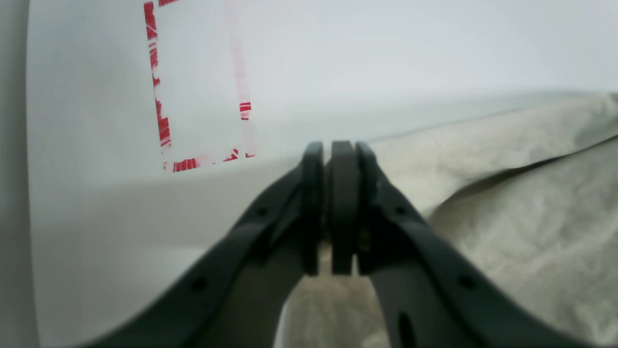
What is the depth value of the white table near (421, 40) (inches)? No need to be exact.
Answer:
~8in
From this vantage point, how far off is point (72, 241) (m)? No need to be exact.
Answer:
~0.29m
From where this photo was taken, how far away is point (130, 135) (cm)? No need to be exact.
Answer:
~28cm
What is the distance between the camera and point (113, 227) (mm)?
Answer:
~276mm
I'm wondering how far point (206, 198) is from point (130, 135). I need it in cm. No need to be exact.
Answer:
~9cm
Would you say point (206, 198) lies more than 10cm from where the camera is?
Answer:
yes
